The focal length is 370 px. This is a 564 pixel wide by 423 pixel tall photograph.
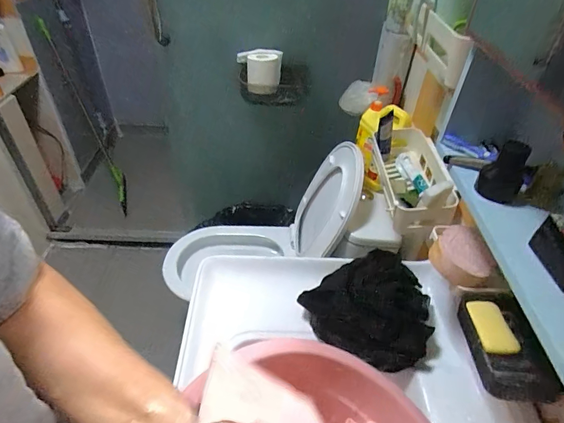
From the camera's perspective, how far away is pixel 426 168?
86.1 centimetres

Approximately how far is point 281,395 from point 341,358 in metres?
0.191

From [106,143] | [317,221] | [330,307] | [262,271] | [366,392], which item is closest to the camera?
[366,392]

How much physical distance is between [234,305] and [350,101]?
759 millimetres

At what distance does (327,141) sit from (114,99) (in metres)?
1.333

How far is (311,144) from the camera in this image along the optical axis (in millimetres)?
1420

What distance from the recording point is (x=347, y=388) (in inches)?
20.02

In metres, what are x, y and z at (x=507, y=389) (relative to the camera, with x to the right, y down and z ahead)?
(0.269, 0.213, 0.440)

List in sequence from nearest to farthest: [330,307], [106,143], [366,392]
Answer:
[366,392] < [330,307] < [106,143]

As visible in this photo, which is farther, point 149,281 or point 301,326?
point 149,281

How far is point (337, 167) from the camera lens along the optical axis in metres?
1.091

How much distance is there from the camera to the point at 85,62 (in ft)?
6.238

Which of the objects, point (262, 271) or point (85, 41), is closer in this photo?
point (262, 271)

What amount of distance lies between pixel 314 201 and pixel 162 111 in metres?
1.069

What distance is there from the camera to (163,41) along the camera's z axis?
4.202 ft

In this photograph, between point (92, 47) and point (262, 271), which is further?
point (92, 47)

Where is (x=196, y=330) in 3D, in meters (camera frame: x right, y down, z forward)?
(-0.149, 0.205, 0.637)

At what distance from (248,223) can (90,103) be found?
1.221m

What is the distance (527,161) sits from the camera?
46.3cm

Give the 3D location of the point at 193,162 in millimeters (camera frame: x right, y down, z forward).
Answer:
(-463, -255, 1918)

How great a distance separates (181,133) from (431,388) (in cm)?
160.2

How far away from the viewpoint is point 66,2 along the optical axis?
174.1 centimetres

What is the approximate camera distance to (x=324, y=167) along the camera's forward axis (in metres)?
1.174
